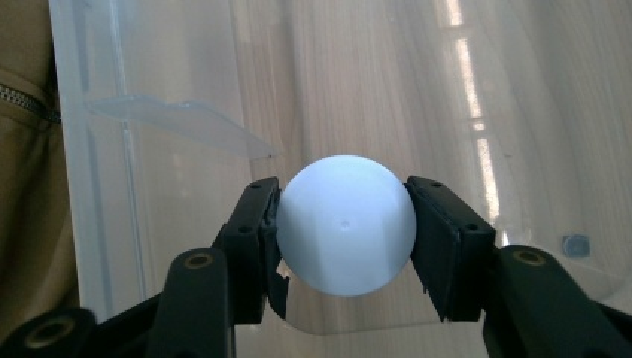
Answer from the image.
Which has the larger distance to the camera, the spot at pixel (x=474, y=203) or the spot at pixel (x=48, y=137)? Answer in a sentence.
I think the spot at pixel (x=48, y=137).
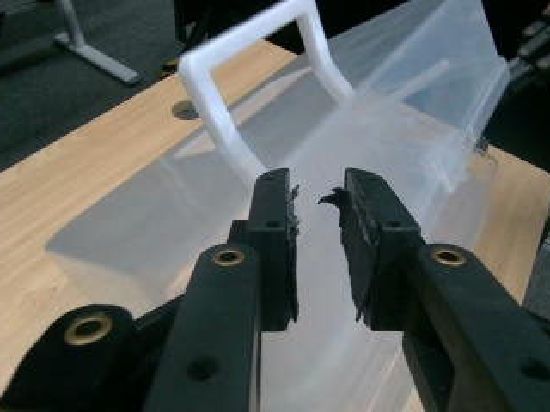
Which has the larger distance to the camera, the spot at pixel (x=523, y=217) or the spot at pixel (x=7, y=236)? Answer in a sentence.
I think the spot at pixel (x=523, y=217).
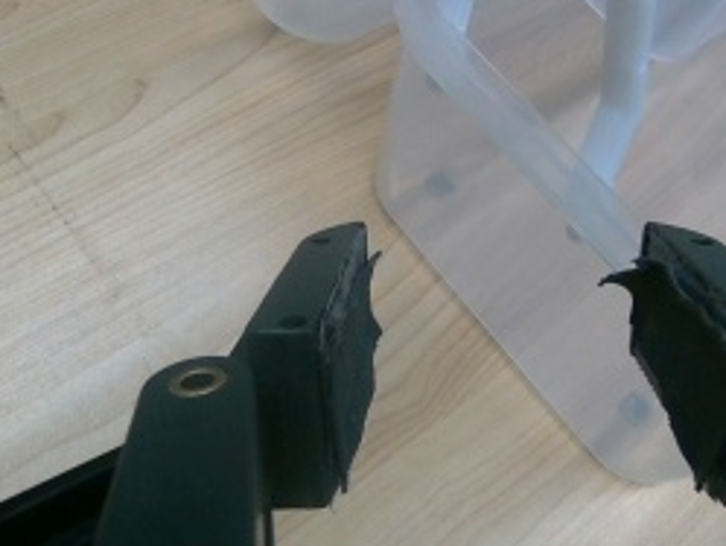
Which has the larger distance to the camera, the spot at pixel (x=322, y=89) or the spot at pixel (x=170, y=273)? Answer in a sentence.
I think the spot at pixel (x=322, y=89).
